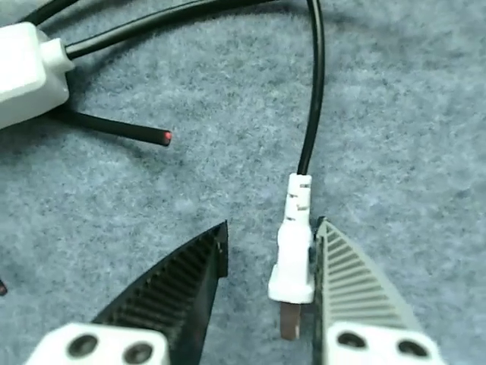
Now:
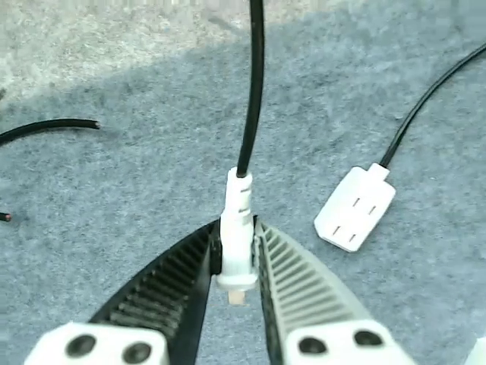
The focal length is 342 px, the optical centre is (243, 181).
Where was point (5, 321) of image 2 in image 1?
hidden
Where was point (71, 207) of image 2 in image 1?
[269, 164]
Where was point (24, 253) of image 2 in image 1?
[146, 228]
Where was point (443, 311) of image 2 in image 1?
out of view
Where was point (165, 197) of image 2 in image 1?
[468, 189]
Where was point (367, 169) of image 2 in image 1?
out of view
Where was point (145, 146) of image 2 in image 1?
[469, 76]
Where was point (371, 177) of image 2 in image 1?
out of view
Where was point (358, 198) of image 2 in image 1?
out of view
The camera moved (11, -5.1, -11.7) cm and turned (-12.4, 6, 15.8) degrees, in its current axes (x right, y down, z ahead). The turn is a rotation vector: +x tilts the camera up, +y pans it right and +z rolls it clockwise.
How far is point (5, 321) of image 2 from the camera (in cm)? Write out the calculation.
Same point in image 1: hidden, so can't triangulate
Estimated depth ≈ 27.0 cm
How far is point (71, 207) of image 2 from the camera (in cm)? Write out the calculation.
Same point in image 1: (269, 164)
Lens distortion: small
Corrected for the turn = (269, 164) rotated by (12.4, -6, -15.8) degrees = (218, 87)
Parallax in x = 218 - 71 = 147 px
Pixels from centre = 218 - 243 = -25 px
Depth = (focal length · move right - pixels from centre · move ahead) / parallax = (342 · 11 - (-25) · (-11.7)) / 147 = (3762 - 292.5) / 147 = 3469.5 / 147 = 23.6 cm
